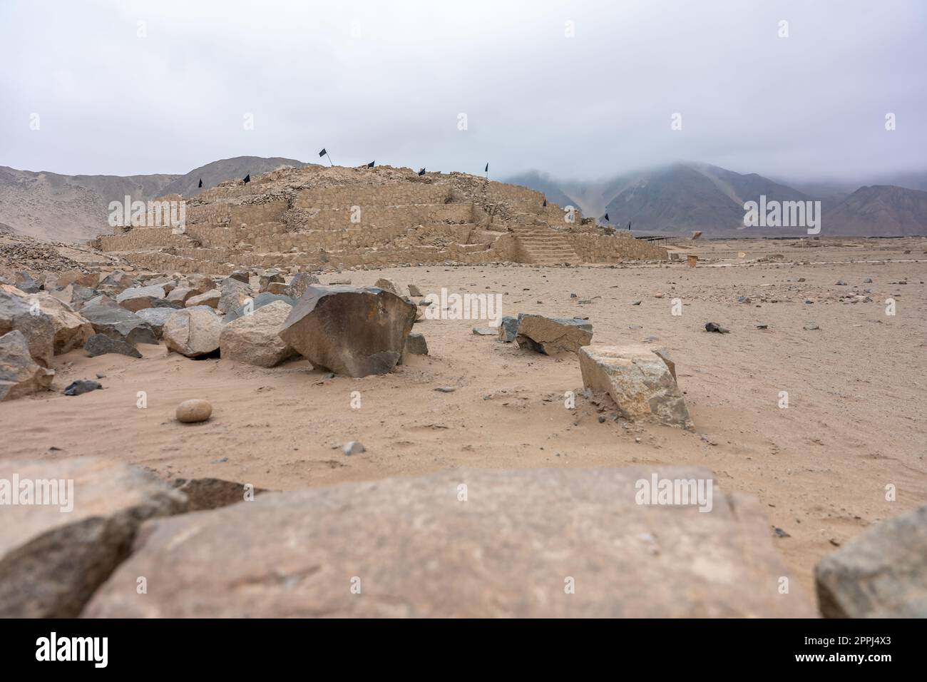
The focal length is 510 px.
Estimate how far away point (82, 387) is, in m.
4.152
